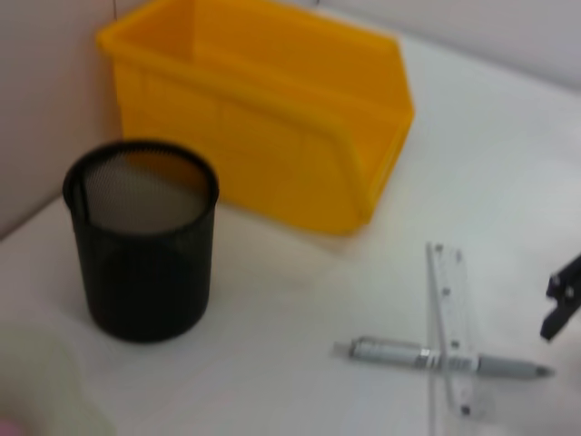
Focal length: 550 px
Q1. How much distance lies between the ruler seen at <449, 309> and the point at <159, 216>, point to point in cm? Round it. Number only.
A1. 22

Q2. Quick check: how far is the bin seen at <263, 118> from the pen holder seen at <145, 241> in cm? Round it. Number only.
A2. 13

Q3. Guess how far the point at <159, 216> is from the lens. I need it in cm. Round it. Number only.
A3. 37

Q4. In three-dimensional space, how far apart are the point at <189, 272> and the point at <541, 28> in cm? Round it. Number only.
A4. 57

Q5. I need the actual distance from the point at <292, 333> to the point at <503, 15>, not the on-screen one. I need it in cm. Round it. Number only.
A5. 52

